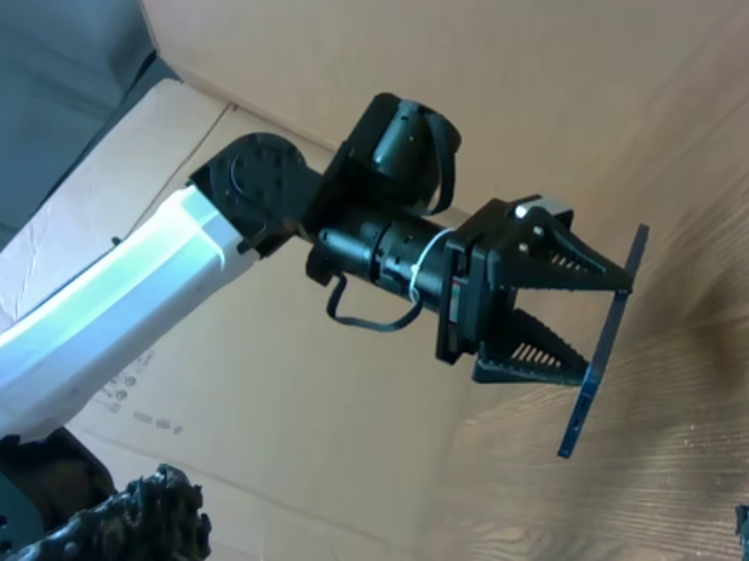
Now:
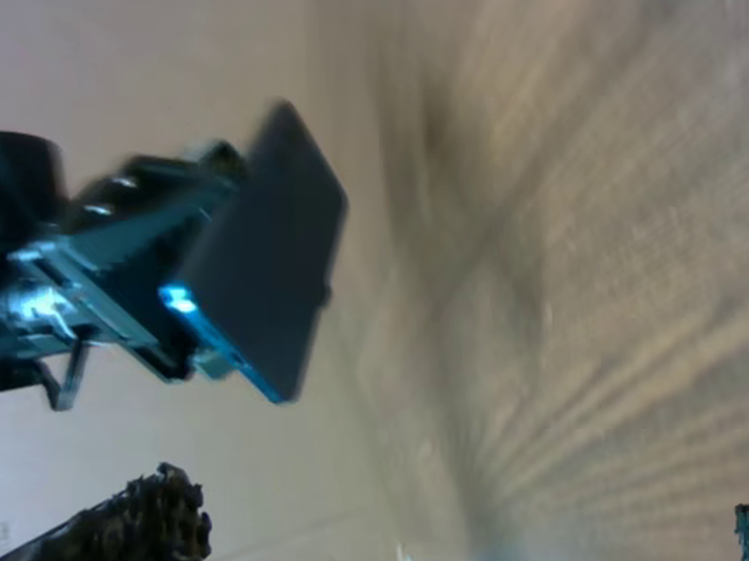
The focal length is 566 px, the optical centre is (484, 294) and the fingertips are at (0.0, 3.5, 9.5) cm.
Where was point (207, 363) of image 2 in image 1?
[482, 369]
